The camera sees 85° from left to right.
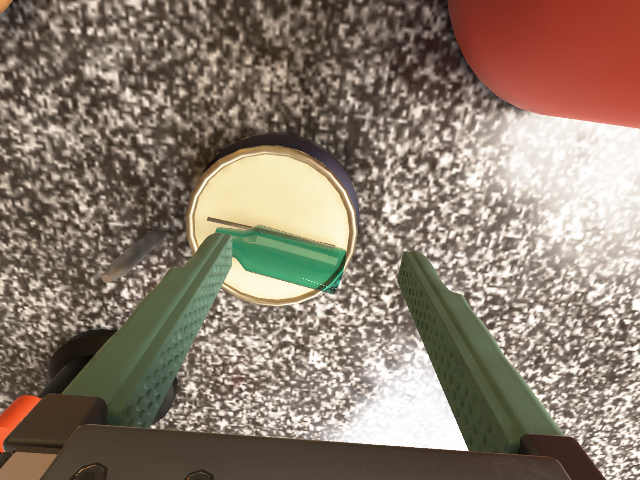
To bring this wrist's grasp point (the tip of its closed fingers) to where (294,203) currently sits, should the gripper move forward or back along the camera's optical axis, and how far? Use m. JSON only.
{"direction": "forward", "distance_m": 0.068}

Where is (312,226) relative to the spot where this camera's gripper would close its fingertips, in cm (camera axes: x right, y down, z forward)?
(-0.4, -1.8, 7.4)

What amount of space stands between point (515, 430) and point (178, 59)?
274 mm

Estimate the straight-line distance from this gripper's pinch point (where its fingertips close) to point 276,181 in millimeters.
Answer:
83

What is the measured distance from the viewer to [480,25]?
19.1cm

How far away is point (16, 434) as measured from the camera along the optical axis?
0.061 meters

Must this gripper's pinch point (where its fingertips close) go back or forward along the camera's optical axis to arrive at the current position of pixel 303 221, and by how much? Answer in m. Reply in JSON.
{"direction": "forward", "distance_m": 0.073}

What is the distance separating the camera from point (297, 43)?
9.39 inches

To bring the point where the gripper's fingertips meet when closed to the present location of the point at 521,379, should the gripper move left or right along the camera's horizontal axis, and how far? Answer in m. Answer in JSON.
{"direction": "right", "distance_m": 0.054}

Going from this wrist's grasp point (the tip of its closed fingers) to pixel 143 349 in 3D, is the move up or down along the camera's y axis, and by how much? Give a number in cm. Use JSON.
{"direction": "down", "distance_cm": 1.8}

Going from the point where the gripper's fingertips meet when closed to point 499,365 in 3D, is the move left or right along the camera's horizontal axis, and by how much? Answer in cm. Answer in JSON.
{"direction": "right", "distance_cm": 5.1}

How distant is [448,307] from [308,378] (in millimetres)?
263

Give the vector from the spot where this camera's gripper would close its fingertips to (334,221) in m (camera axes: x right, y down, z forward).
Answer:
(0.011, -0.022, 0.073)

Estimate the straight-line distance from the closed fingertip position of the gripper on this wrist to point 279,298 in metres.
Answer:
0.107

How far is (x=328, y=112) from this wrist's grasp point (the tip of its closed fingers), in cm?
13.5

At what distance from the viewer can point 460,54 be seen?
24.1 cm

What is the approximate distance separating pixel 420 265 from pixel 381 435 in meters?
0.308

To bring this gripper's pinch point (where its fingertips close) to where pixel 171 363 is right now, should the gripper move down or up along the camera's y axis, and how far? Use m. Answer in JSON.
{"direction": "down", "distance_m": 0.025}

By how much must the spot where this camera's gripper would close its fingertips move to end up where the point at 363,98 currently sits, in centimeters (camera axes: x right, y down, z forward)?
(3.3, -11.1, 8.4)

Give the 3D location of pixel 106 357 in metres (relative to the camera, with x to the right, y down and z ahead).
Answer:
(-0.051, 0.028, 0.083)
